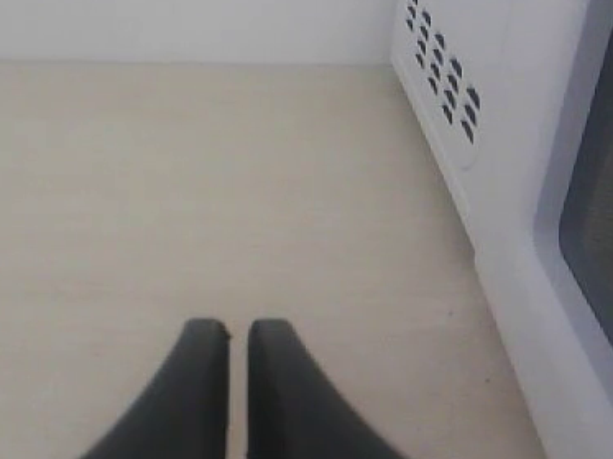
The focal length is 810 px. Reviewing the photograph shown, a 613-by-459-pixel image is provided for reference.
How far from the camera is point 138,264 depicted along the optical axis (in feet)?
1.451

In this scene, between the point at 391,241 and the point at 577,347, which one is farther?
the point at 391,241

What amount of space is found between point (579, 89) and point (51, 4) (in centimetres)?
42.9

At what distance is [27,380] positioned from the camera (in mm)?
369

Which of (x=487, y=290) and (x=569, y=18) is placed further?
(x=487, y=290)

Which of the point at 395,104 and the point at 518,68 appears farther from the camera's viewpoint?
the point at 395,104

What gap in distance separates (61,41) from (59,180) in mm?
174

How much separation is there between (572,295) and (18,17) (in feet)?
1.546

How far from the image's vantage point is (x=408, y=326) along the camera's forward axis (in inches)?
16.34

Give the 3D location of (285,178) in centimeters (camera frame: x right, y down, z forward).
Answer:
(-1.4, -3.3, 52.3)

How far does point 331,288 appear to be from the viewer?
0.435 meters

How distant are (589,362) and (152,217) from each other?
0.868ft

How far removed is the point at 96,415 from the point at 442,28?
1.024ft

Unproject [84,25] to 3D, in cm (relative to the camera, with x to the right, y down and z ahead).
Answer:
(-17.5, -16.1, 62.1)

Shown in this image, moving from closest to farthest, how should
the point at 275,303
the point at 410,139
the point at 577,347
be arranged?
the point at 577,347 → the point at 275,303 → the point at 410,139

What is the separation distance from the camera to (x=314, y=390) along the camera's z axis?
9.5 centimetres

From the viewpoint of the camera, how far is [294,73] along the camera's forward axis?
0.656 metres

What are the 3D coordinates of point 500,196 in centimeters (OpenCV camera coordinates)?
(9.5, -1.6, 40.6)

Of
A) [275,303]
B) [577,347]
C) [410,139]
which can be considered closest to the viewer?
[577,347]

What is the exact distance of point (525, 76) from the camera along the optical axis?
373 millimetres

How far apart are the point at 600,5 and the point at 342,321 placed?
0.190 metres

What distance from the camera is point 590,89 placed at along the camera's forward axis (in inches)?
12.96

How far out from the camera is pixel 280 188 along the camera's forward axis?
0.513 m
